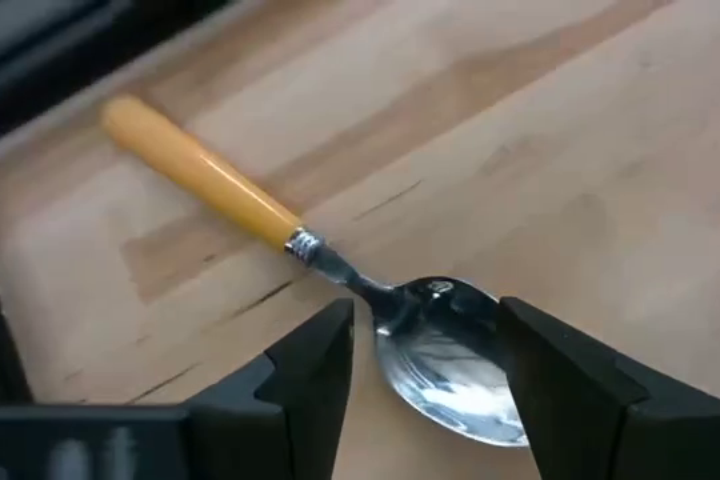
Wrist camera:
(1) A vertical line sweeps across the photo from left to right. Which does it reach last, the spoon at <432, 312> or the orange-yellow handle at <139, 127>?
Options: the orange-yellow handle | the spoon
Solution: the spoon
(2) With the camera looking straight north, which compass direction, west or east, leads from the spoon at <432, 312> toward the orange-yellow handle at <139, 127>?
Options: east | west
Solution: west
